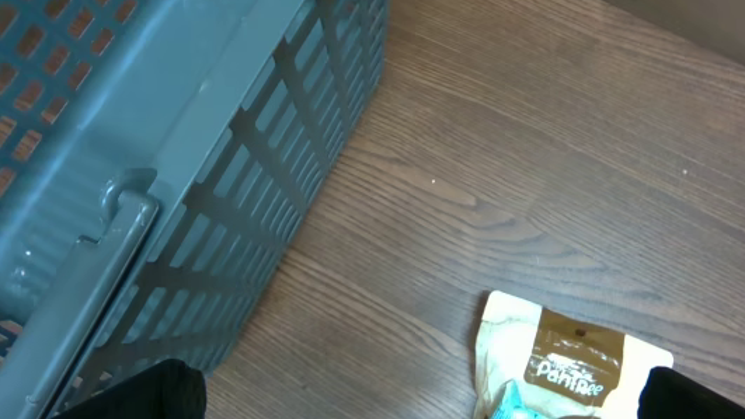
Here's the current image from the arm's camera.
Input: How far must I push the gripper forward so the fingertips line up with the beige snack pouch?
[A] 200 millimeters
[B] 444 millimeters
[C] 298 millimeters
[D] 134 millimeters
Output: A
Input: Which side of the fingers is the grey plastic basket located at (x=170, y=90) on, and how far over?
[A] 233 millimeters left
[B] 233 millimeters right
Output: A
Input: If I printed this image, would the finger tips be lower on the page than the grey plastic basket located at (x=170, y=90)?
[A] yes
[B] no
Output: A
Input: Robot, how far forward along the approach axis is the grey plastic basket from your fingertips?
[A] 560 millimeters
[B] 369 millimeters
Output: B
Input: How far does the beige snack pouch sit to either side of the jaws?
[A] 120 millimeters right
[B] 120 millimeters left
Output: A
